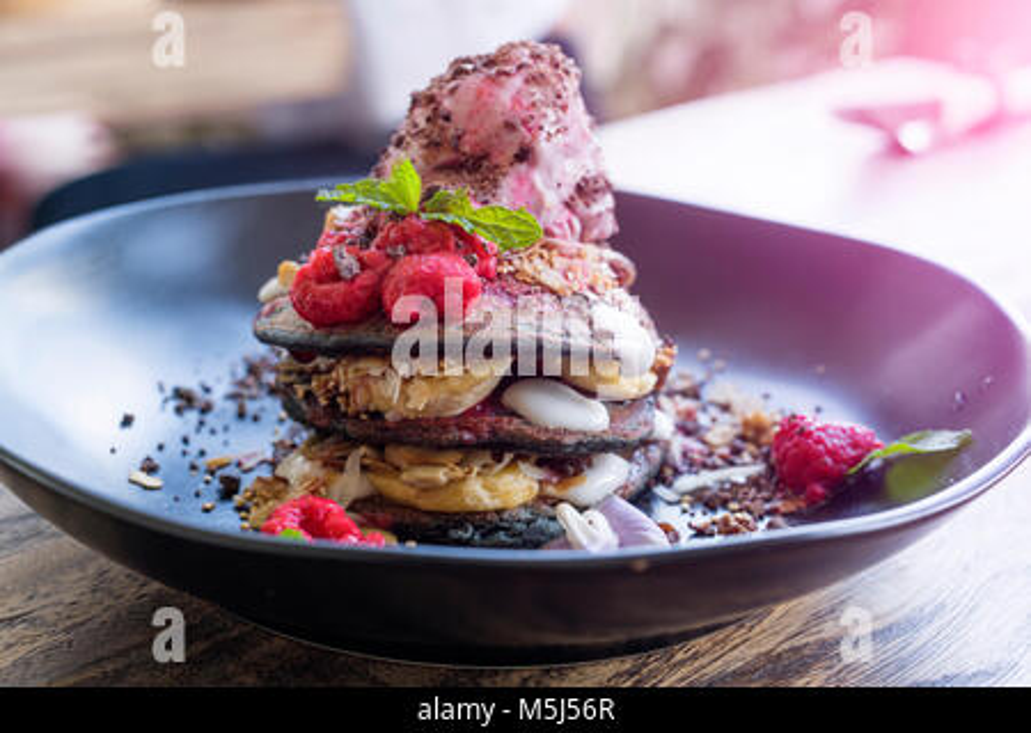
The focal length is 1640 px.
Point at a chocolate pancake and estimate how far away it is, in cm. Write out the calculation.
Pixel: (484, 324)
Endpoints: (255, 333), (649, 319)
Size in pixels = √((649 − 255)² + (333 − 319)²) = 394 px
Actual size ≈ 10.0 cm
Distance = focal length × actual size ÷ size in pixels = 1640 × 10.0 ÷ 394 = 41.6 cm
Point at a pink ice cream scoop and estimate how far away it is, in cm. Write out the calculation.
Pixel: (512, 138)
Endpoints: (415, 92), (612, 200)
Size in pixels = √((612 − 415)² + (200 − 92)²) = 225 px
Actual size ≈ 6.2 cm
Distance = focal length × actual size ÷ size in pixels = 1640 × 6.2 ÷ 225 = 45.2 cm
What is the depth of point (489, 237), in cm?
41.7
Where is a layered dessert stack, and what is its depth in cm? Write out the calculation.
Pixel: (468, 328)
Endpoints: (427, 539), (523, 44)
Size in pixels = √((523 − 427)² + (539 − 44)²) = 504 px
Actual size ≈ 13.2 cm
Distance = focal length × actual size ÷ size in pixels = 1640 × 13.2 ÷ 504 = 43.0 cm
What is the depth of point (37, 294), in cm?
48.9
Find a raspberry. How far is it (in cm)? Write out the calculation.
Pixel: (319, 523)
Endpoints: (273, 511), (383, 539)
Size in pixels = √((383 − 273)² + (539 − 511)²) = 114 px
Actual size ≈ 2.7 cm
Distance = focal length × actual size ÷ size in pixels = 1640 × 2.7 ÷ 114 = 38.8 cm
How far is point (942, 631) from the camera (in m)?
0.393
